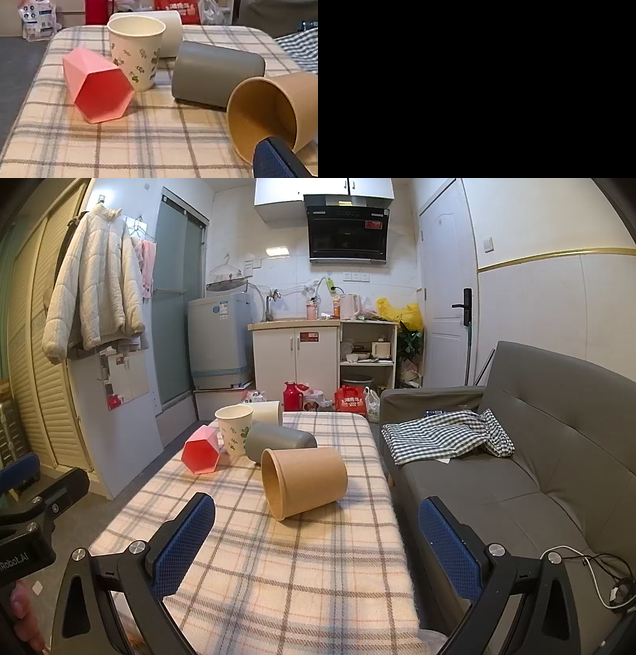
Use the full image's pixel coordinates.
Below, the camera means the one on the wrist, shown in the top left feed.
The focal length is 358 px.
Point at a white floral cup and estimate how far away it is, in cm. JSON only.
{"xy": [136, 49], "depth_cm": 41.9}
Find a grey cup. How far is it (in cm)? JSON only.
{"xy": [214, 72], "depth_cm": 38.3}
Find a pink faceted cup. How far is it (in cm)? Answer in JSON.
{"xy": [96, 83], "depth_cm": 36.9}
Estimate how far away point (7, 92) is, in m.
1.436
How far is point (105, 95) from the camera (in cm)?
37.8
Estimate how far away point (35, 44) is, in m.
1.915
